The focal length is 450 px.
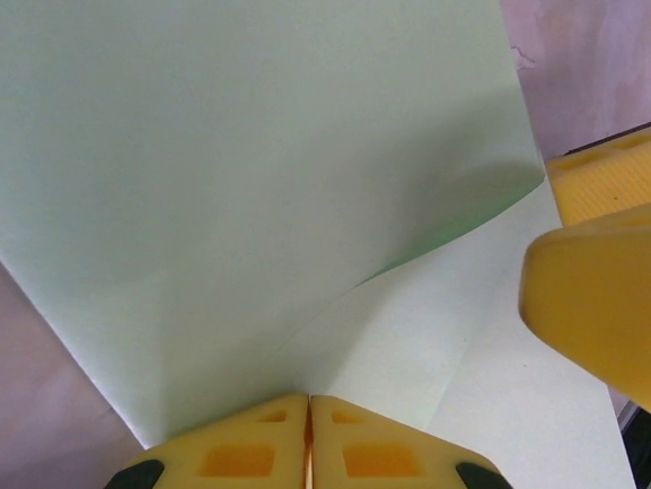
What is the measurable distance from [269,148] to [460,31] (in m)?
0.059

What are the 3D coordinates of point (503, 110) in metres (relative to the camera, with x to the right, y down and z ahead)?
(0.048, -0.036, 0.121)

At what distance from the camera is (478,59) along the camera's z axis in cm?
11.0

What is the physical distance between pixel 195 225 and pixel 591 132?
0.152 metres

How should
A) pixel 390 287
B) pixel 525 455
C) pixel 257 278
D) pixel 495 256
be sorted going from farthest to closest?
pixel 525 455
pixel 495 256
pixel 390 287
pixel 257 278

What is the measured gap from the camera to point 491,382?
14.4 centimetres

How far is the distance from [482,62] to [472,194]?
33 millimetres

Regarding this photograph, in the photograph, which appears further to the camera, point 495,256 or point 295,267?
point 495,256

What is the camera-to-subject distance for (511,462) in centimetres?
16.1

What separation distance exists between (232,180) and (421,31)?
54 millimetres

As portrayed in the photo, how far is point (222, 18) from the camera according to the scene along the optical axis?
0.067 m

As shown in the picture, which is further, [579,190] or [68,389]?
[579,190]

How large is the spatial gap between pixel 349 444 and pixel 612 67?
16.4 centimetres

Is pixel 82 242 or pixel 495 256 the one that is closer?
pixel 82 242

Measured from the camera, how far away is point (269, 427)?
0.074 meters

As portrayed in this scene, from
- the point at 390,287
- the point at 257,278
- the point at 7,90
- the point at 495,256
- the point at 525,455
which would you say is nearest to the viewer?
the point at 7,90

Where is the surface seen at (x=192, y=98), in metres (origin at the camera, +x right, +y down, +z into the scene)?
(-0.020, -0.022, 0.066)

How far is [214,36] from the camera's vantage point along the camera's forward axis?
0.218ft

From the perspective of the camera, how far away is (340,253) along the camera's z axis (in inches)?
3.63

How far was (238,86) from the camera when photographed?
70 mm

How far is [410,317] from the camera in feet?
0.368

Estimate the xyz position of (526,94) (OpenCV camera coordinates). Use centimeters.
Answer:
(5.6, -4.2, 12.8)
